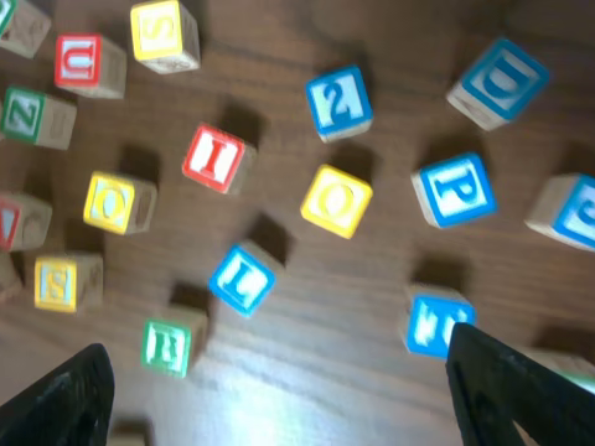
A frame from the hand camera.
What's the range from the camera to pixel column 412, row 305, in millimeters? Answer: 218 millimeters.
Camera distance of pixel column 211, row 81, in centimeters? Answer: 25.1 centimeters.
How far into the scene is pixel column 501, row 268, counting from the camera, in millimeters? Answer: 238 millimeters.
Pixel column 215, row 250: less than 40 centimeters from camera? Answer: Yes.
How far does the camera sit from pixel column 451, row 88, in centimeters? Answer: 23.5 centimeters.
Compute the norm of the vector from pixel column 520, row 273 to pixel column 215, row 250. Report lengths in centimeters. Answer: 18.1 centimeters.
